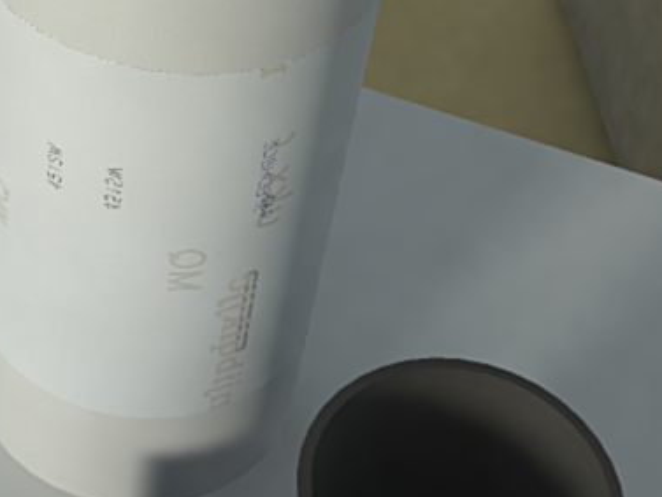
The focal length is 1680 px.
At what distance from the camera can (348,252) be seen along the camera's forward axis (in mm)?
507

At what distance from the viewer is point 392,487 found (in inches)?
16.15

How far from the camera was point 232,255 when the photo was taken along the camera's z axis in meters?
0.369

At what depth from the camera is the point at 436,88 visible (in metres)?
2.393

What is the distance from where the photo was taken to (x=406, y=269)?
50.6 centimetres

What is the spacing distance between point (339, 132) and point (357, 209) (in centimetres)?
15.3

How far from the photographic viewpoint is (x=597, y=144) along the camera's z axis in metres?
2.365

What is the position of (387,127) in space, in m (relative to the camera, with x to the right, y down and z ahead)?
(0.018, -0.039, 0.545)

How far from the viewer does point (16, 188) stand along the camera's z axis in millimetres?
364

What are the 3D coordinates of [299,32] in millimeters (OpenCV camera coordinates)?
(-6, -42, 325)

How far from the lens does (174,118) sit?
1.088ft

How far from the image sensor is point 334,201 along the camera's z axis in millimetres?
395

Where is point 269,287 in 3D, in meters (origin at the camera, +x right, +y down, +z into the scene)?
(-0.014, 0.009, 0.387)
